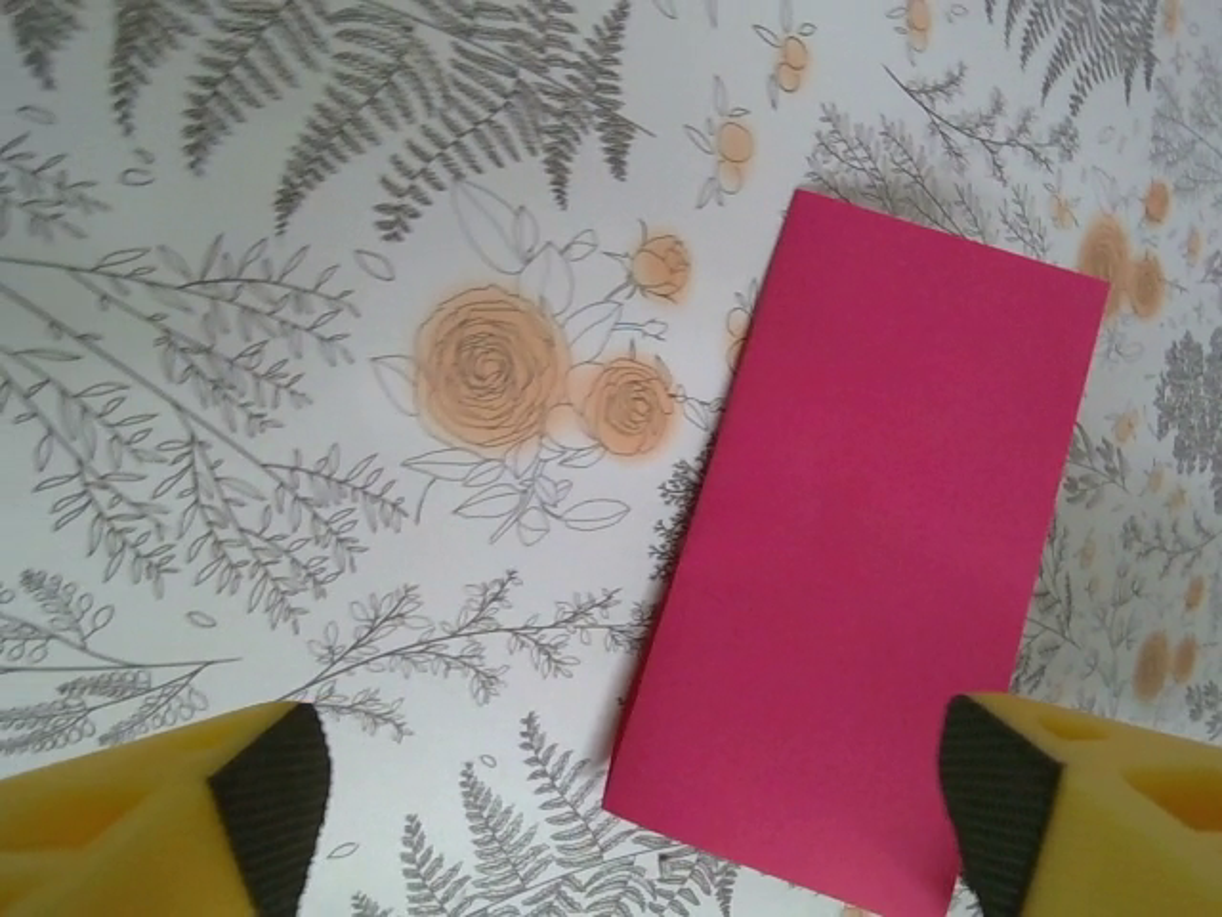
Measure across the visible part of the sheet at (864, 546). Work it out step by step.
Physical span: about 18.7 cm
Opposite edges: (765, 872), (959, 238)
Apparent span = sqrt((959 - 765)^2 + (872 - 238)^2) = 663 px
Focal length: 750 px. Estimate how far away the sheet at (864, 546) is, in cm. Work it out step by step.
Distance from the camera = focal length * physical span / apparent span = 750 * 18.7 / 663 = 21.2 cm
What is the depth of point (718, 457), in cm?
21.7
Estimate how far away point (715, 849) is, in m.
0.20
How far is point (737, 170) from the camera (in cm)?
21.6
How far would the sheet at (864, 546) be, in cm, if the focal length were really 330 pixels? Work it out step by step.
Distance from the camera = focal length * physical span / apparent span = 330 * 18.7 / 663 = 9.3 cm
